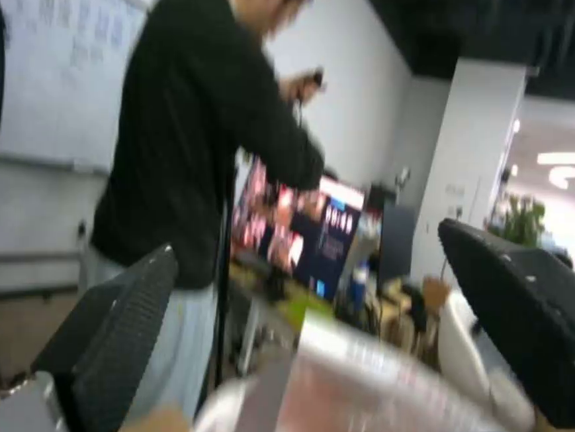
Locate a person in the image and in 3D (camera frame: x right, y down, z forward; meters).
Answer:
(186, 138), at (-0.230, -0.133, 0.726)

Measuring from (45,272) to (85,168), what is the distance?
65.2cm

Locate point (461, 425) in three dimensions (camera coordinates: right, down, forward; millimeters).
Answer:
(171, 155, 321)

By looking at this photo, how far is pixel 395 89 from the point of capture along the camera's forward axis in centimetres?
531.0

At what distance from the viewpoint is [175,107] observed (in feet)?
2.305

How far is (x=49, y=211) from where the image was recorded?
7.084 ft

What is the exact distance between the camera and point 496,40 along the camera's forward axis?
464.7cm

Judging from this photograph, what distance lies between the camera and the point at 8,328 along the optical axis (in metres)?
1.874

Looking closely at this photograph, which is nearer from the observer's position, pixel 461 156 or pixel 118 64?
pixel 118 64

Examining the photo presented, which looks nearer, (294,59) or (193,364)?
(193,364)

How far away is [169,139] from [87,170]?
1.898 metres

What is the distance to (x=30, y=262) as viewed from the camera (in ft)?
7.051

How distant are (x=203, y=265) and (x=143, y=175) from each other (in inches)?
8.84

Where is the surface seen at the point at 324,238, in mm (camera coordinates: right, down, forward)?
(144, 67, 1276)

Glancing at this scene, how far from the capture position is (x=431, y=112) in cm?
522.4

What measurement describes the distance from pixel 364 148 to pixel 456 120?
55.86 inches

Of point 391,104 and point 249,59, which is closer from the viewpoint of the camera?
point 249,59

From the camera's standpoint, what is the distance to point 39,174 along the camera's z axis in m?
2.061
